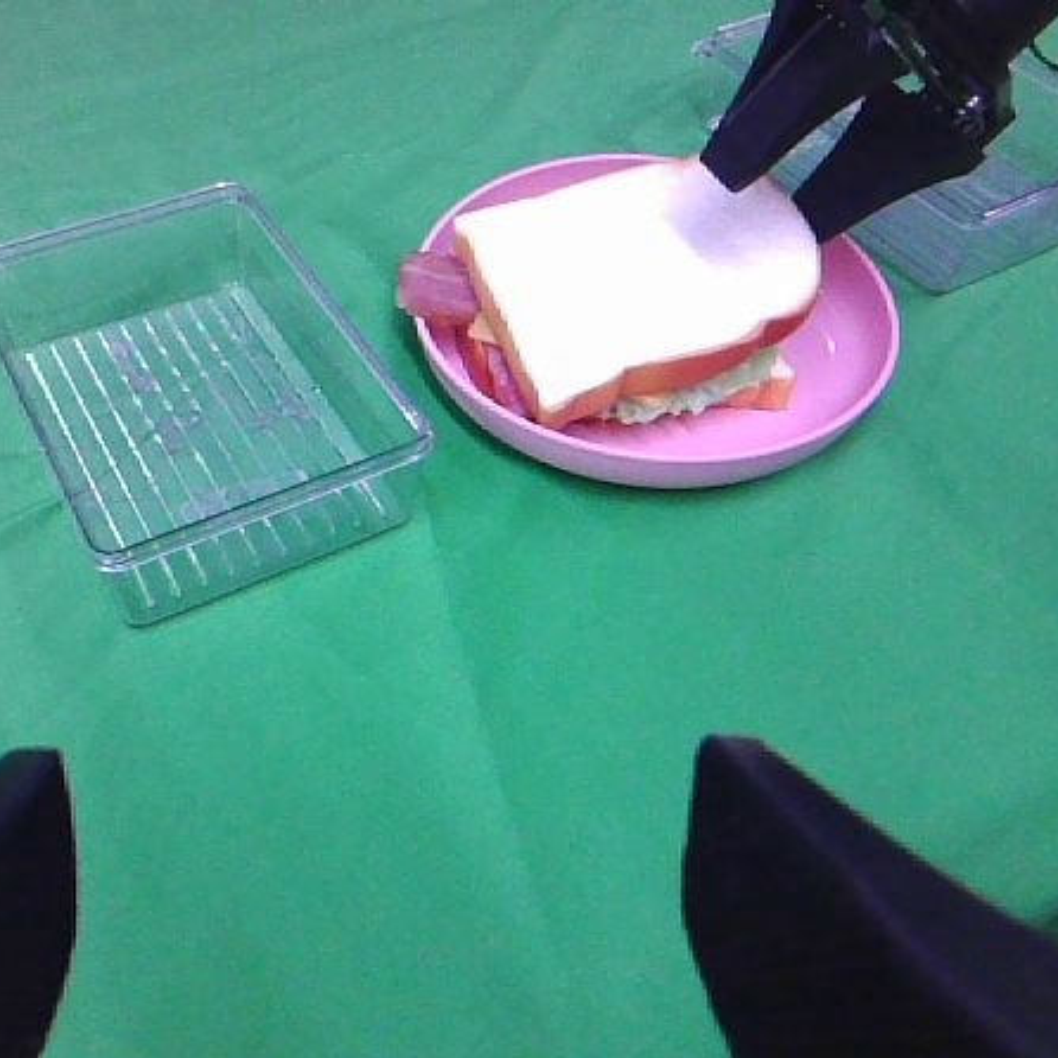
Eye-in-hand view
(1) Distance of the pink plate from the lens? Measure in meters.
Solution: 0.519 m from the camera.
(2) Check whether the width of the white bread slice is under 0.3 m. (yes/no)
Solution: yes
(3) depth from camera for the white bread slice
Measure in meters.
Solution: It's about 0.490 m away.
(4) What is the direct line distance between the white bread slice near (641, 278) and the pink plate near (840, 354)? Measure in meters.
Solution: They're about 0.102 m apart.
